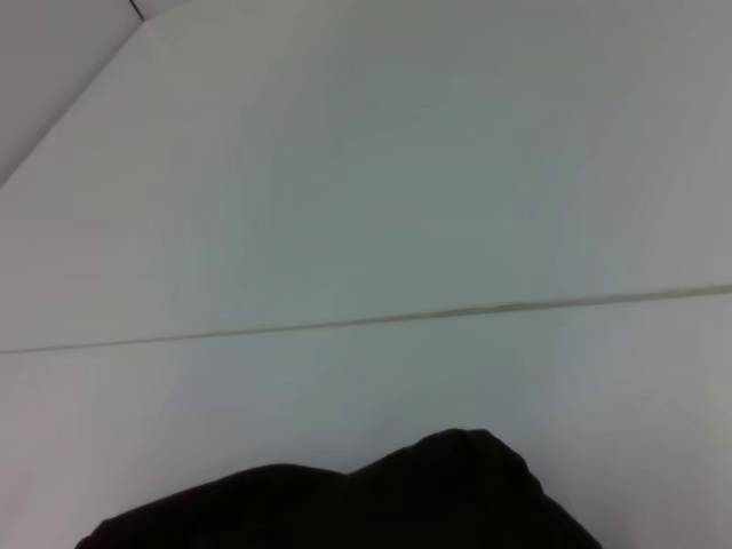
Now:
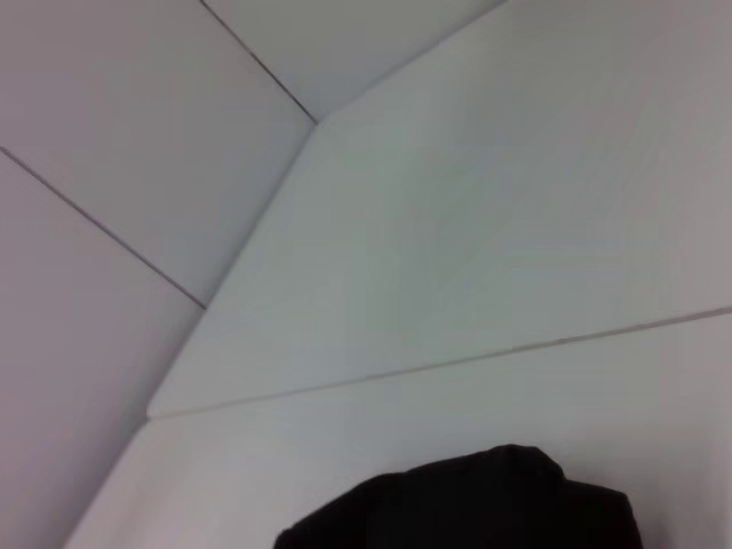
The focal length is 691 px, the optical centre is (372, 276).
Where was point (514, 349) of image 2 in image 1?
[434, 316]
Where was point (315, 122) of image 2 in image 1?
[142, 18]
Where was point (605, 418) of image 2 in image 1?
[583, 421]
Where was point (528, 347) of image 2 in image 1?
[455, 315]
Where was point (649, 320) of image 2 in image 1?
[633, 296]
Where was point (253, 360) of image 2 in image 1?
[31, 299]
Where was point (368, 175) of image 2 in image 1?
[217, 88]
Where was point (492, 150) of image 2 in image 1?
[390, 76]
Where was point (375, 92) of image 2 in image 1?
out of view
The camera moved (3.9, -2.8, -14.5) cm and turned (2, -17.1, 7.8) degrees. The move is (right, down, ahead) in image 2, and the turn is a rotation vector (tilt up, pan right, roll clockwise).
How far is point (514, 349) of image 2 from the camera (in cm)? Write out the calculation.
Same point in image 1: (434, 316)
Lens distortion: small
Without the rotation = (434, 316) rotated by (-2, 17.1, -7.8) degrees = (661, 320)
Shift in x = 661 - 514 = 147 px
Pixels from centre = 661 - 372 = 289 px
Depth = (focal length * move right - pixels from centre * move ahead) / shift = (691 * 3.9 - 289 * (-14.5)) / 147 = (2694.9 - (-4190.5)) / 147 = 6885.4 / 147 = 46.8 cm
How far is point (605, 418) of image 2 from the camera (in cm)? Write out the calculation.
Same point in image 1: (583, 421)
Lens distortion: small
Without the rotation = (583, 421) rotated by (-2, 17.1, -7.8) degrees = (866, 421)
Shift in x = 866 - 605 = 261 px
Pixels from centre = 866 - 372 = 494 px
Depth = (focal length * move right - pixels from centre * move ahead) / shift = (691 * 3.9 - 494 * (-14.5)) / 261 = (2694.9 - (-7163)) / 261 = 9857.9 / 261 = 37.8 cm
